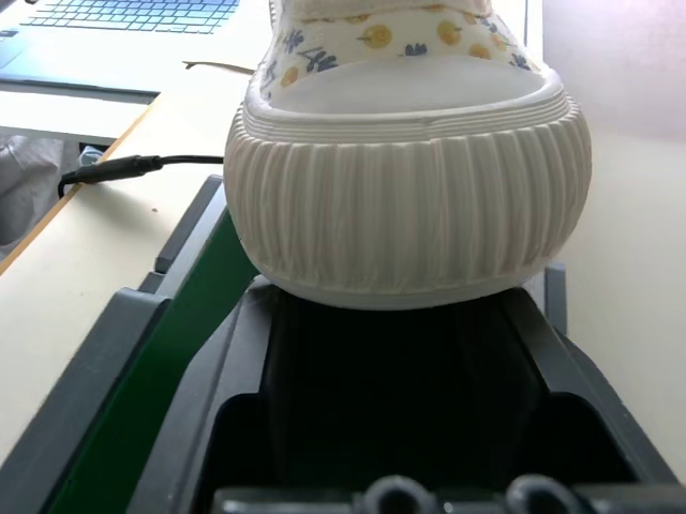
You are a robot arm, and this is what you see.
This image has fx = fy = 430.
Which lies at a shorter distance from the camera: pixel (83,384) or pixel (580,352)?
Pixel (580,352).
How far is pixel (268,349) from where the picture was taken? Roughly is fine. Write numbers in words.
Six centimetres.
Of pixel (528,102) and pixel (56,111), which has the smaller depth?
Pixel (528,102).
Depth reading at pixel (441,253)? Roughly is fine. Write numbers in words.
Six centimetres.
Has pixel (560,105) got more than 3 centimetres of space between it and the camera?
Yes.
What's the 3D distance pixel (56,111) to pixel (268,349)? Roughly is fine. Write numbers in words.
Thirty-seven centimetres.
